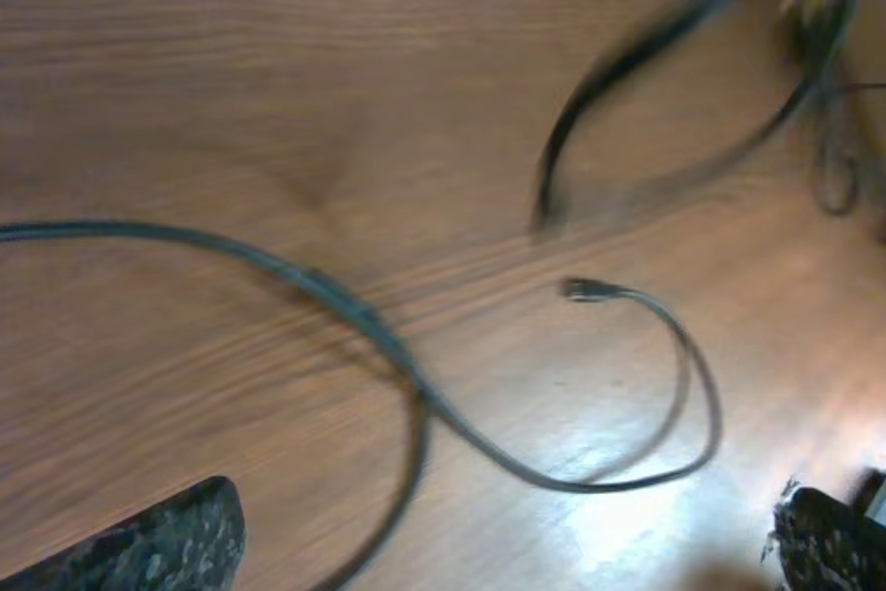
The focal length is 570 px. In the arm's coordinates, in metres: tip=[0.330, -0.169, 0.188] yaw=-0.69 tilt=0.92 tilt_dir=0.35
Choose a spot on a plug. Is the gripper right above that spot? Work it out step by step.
Plug: at (579, 289)
Going straight down, the gripper lands at: (276, 493)
Offset right in the picture ≈ 0.181 m
Offset up in the picture ≈ 0.138 m
Picture right, in the arm's axes = (cos(yaw), sin(yaw)) = (cos(-0.69), sin(-0.69)) = (0.771, -0.637)
Picture up, in the arm's axes = (-sin(yaw), cos(yaw)) = (0.637, 0.771)
Move = offset right × picture right + offset up × picture up = 0.181 × (0.771, -0.637) + 0.138 × (0.637, 0.771) = (0.227, -0.009) m
Target = tip + move = (0.330, -0.169) + (0.227, -0.009) = (0.557, -0.178) m
Distance to move = √(0.227² + (-0.009)²) = 0.227 m
Lined up (within 0.02 m)? 0.227 ≥ 0.02, so no
